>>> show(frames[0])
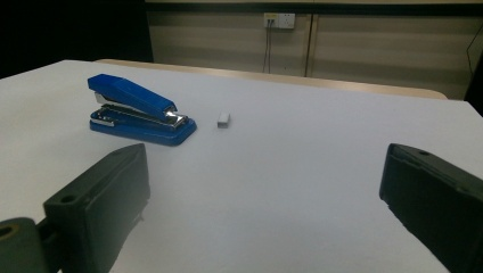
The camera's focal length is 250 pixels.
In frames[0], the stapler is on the left.
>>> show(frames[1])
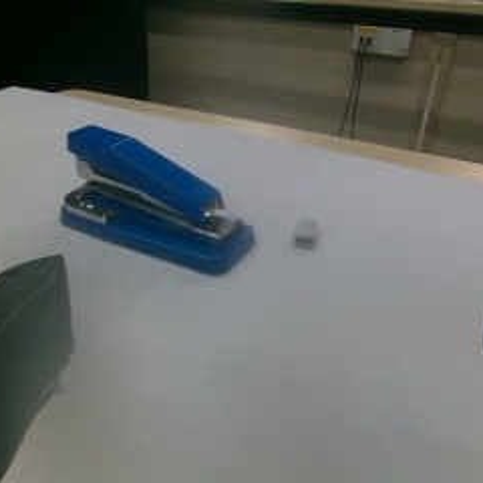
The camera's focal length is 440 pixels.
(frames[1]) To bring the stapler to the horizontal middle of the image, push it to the right.
